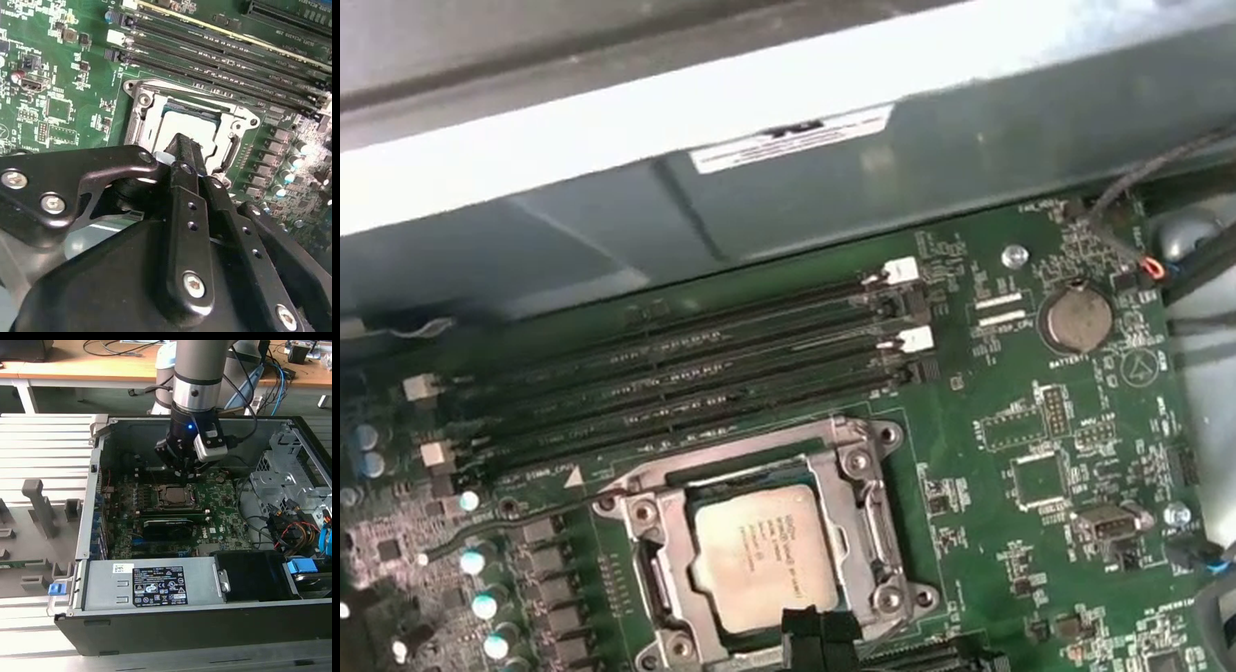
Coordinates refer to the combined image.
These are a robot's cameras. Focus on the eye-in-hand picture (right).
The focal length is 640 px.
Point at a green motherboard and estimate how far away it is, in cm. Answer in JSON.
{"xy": [1040, 483], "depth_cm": 21.3}
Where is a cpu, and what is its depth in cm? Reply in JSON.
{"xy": [753, 555], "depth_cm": 20.5}
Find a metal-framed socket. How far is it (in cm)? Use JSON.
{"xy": [866, 511], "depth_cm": 20.7}
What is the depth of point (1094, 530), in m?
0.201
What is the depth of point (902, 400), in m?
0.211
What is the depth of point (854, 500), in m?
0.208
